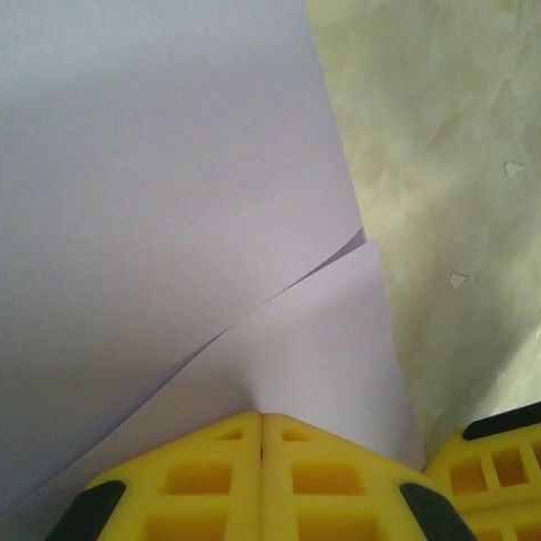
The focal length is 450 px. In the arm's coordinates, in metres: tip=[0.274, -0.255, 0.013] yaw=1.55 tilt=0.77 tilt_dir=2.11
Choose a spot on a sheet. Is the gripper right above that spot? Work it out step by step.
Sheet: at (106, 224)
Spot straight below the gripper: (253, 431)
Gap right in the picture ≈ -0.031 m
Gap up in the picture ≈ 0.043 m
Picture right, in the arm's axes = (cos(yaw), sin(yaw)) = (cos(1.55), sin(1.55)) = (0.021, 1.000)
Picture up, in the arm's axes = (-sin(yaw), cos(yaw)) = (-1.000, 0.021)
Move = gap right × picture right + gap up × picture up = -0.031 × (0.021, 1.000) + 0.043 × (-1.000, 0.021) = (-0.044, -0.030) m
Target = tip + move = (0.274, -0.255) + (-0.044, -0.030) = (0.230, -0.285) m
Length of the move = √((-0.044)² + (-0.030)²) = 0.053 m
Lined up (within 0.02 m)? 0.053 ≥ 0.02, so no
